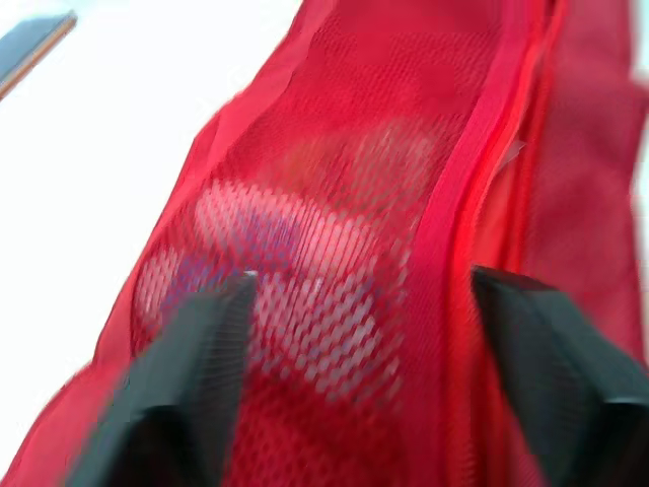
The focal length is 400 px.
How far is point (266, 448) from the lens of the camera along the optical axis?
3.87 inches

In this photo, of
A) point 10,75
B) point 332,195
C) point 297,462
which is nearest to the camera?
point 297,462

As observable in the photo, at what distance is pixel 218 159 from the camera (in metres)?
0.161

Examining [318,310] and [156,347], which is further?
[318,310]

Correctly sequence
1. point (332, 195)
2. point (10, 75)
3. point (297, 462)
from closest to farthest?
point (297, 462) < point (332, 195) < point (10, 75)

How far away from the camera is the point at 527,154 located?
0.434 feet

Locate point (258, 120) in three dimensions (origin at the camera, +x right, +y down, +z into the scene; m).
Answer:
(-0.029, -0.054, 0.169)

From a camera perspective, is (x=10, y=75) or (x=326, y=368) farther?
(x=10, y=75)

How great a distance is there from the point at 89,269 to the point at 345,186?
5.18 inches

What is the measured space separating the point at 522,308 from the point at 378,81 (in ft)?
0.401

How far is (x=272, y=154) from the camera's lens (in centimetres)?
15.4

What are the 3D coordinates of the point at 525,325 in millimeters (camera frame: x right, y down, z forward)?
(38, 15, 75)

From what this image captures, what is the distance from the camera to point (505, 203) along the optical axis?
123 millimetres

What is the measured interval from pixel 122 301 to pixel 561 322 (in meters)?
0.142

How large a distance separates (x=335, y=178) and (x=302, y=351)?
0.062m

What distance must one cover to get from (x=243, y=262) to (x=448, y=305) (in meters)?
0.065

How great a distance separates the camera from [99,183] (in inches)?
8.93

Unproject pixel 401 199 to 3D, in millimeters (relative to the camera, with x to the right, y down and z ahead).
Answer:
(23, -15, 123)

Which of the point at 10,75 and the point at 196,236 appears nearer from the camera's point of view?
the point at 196,236

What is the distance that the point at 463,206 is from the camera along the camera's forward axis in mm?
115

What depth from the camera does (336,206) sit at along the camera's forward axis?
131 mm

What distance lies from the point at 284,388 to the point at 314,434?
1.4cm

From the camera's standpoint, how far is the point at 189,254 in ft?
0.445
